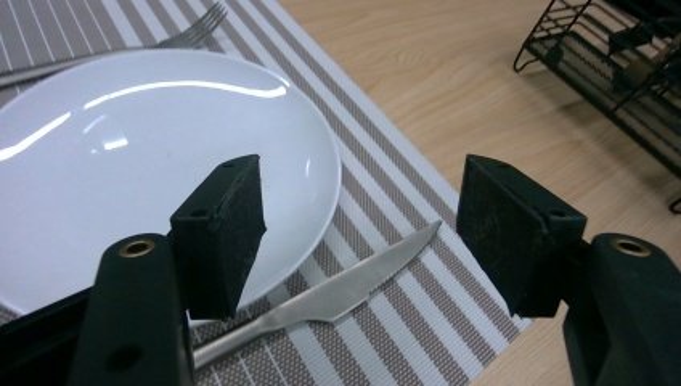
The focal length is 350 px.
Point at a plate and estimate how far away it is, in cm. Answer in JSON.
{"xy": [121, 131], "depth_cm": 22.4}
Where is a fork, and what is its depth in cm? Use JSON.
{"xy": [190, 39], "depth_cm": 28.9}
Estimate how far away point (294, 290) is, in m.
0.189
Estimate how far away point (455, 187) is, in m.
0.253
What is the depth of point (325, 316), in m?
0.181
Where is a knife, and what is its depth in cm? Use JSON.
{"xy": [331, 298], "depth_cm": 18.7}
